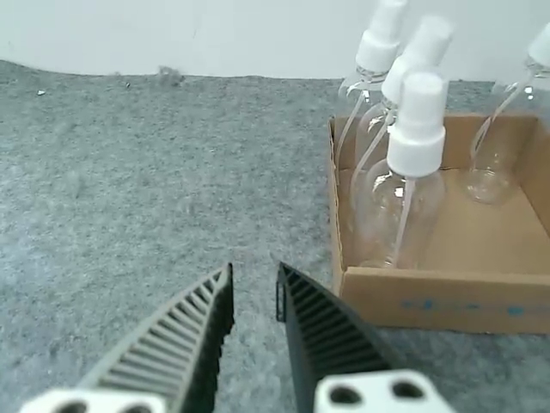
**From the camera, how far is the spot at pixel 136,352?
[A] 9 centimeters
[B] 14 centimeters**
[A] 9 centimeters

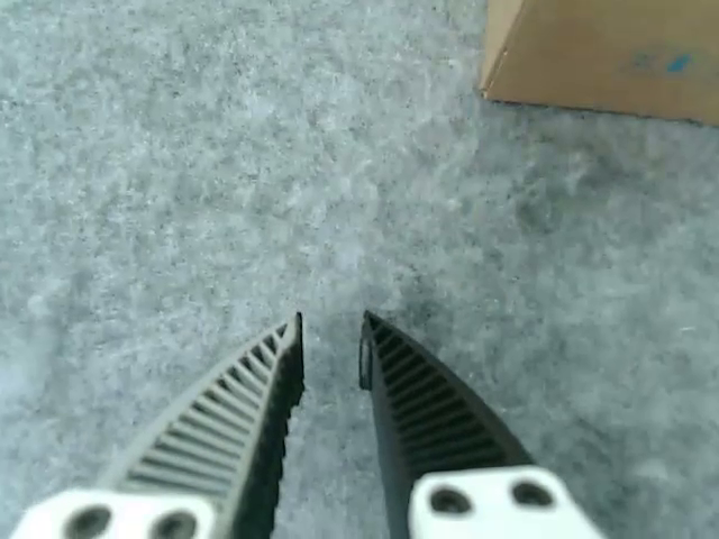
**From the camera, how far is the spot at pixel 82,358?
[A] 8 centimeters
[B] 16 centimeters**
[B] 16 centimeters

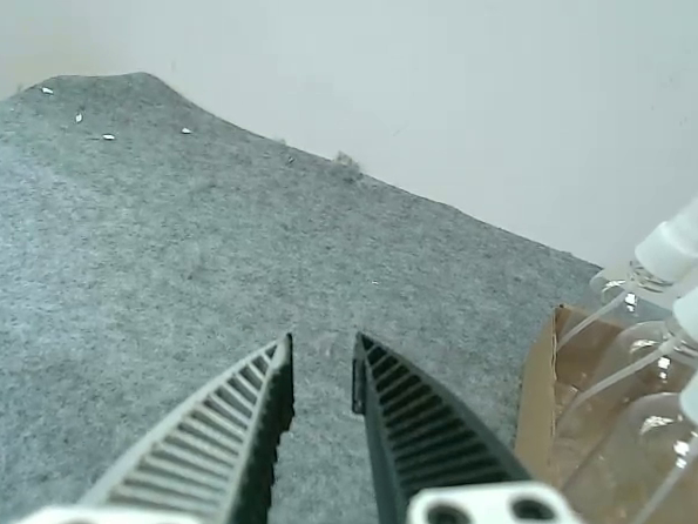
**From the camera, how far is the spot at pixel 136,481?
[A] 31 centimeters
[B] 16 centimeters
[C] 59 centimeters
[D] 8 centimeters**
[D] 8 centimeters

